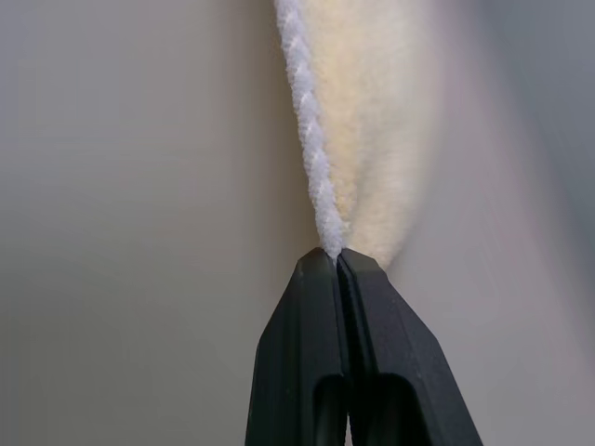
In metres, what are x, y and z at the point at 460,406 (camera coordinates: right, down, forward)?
(0.026, 0.029, 0.056)

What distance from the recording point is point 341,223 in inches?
3.68

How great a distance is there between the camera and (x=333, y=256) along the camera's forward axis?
0.09 m

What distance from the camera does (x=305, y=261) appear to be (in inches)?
3.19

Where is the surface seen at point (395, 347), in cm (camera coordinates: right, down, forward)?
(1.7, 2.1, 6.1)

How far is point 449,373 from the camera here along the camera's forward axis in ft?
0.20

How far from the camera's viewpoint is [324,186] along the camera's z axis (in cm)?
9.3

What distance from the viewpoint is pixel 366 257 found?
0.276 ft

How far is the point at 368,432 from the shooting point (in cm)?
6.2

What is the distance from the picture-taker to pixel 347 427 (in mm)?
66

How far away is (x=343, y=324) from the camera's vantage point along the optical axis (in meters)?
0.07
